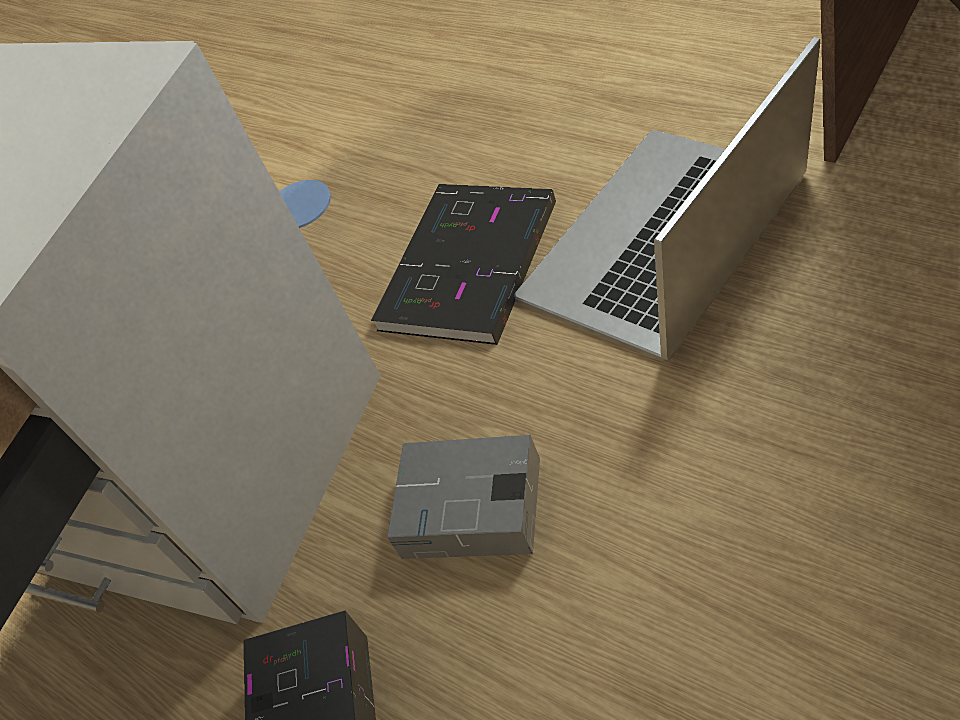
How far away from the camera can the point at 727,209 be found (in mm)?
1088

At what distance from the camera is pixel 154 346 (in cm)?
88.6

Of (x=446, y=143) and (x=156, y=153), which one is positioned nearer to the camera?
(x=156, y=153)

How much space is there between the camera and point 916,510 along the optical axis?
38.10 inches

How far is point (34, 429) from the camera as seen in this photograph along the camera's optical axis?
0.92 meters

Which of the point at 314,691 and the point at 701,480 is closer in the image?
the point at 314,691

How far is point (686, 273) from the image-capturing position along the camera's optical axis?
1.07 metres

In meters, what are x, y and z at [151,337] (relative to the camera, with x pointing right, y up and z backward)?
(-0.274, 0.019, -0.881)

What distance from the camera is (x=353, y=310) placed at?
1324 mm

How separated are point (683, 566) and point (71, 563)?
0.62 metres

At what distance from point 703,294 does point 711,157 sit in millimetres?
248

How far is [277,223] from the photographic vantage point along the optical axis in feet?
3.36

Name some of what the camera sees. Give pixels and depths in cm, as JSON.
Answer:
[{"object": "book", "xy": [465, 263], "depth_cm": 129.2}, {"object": "box", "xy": [465, 498], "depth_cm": 104.9}]

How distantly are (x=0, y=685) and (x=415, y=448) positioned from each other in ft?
1.66

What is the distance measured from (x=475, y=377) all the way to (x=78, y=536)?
1.480 feet

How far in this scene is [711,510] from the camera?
40.26 inches

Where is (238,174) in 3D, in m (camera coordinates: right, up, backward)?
(-0.220, 0.169, -0.962)

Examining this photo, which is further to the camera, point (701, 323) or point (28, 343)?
point (701, 323)
